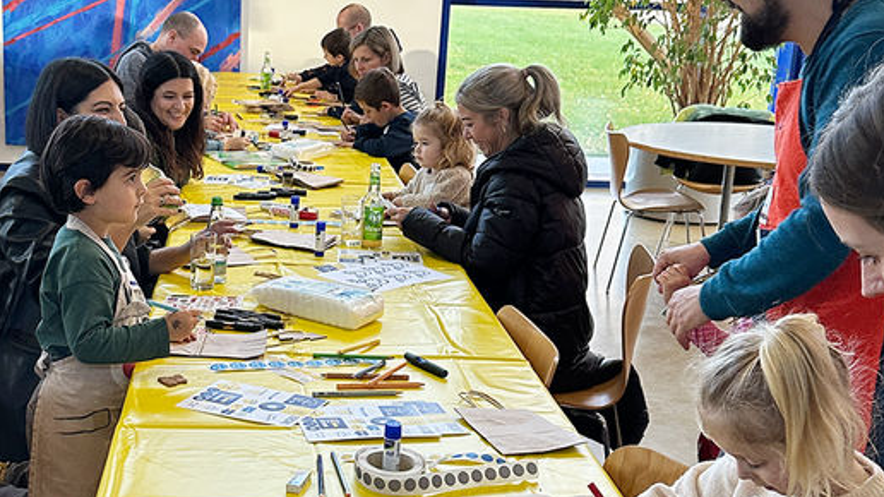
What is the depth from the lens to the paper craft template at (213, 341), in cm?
281.8
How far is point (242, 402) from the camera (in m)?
2.482
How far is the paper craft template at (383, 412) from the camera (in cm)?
242.0
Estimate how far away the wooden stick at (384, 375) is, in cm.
263.2
